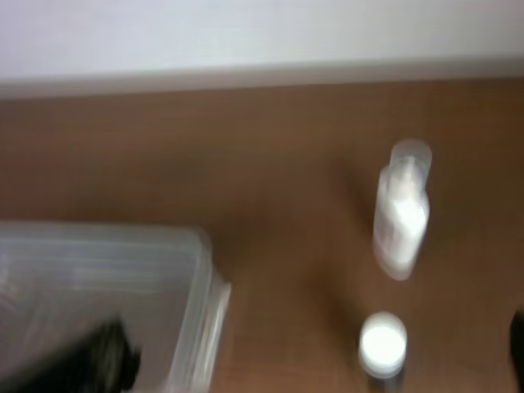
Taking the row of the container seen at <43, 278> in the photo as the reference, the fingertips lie below it.
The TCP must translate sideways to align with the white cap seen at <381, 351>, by 4.8 centimeters right.
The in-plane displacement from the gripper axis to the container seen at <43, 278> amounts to 29.6 centimeters left and 17.8 centimeters down.
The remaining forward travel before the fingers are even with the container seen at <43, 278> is 26.6 centimeters.
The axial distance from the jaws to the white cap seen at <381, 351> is 10.1 centimeters.
